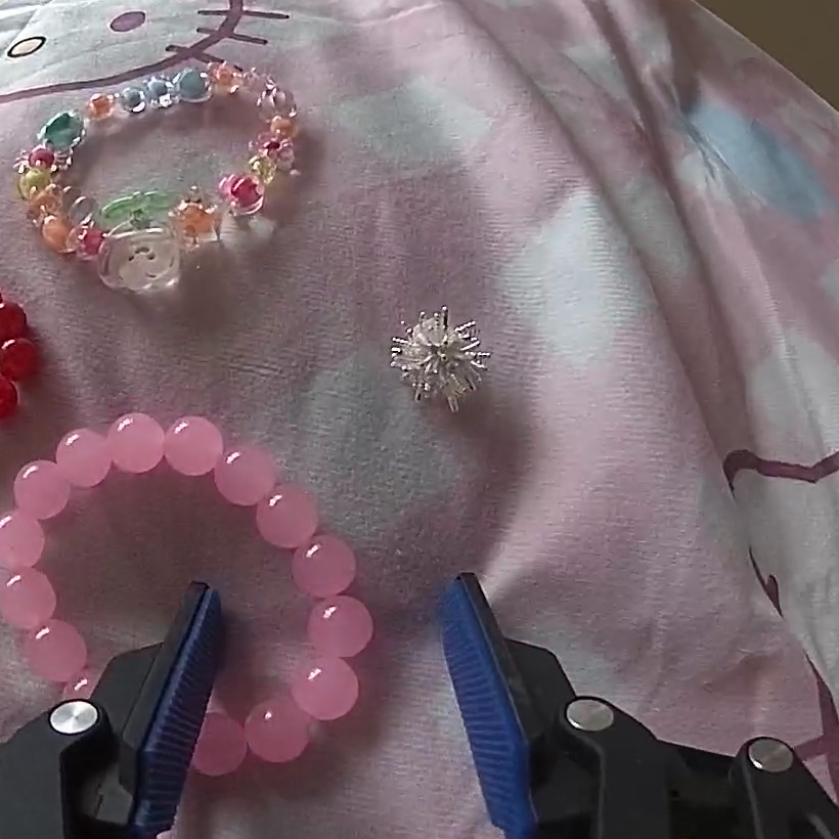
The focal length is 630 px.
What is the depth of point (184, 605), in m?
0.10
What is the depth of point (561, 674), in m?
0.09
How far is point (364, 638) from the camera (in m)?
0.11
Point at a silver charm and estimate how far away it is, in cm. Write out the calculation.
Location: (440, 359)
Endpoints: (417, 321), (469, 394)
Apparent size = √((469 − 417)² + (394 − 321)²) = 90 px
True size ≈ 2.0 cm
Distance = focal length × true size / apparent size = 630 × 2.0 / 90 = 14.0 cm
